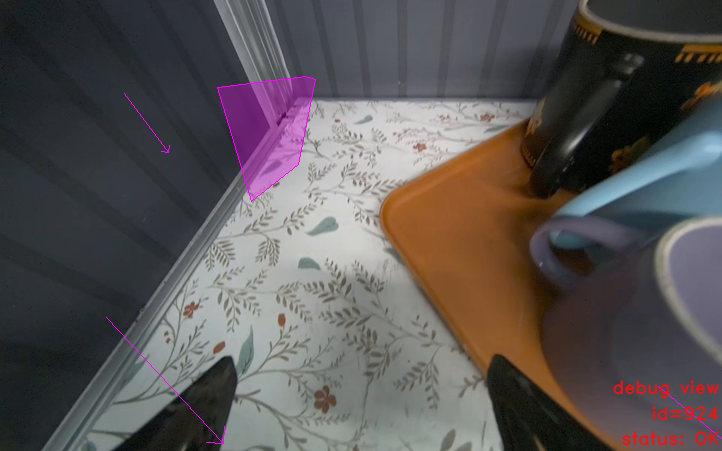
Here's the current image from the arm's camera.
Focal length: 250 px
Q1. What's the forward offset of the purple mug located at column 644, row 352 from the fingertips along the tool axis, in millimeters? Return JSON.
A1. {"value_mm": 10}

